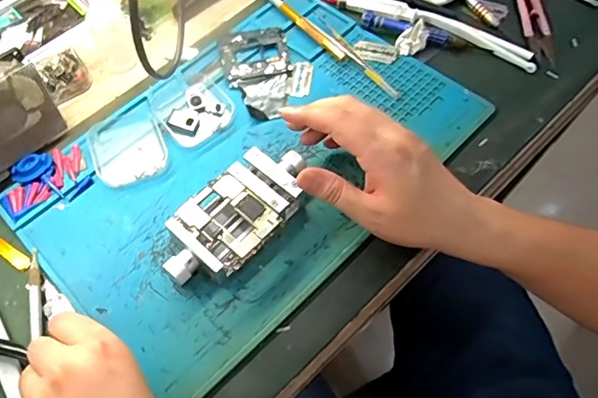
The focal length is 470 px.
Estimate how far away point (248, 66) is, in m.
0.465
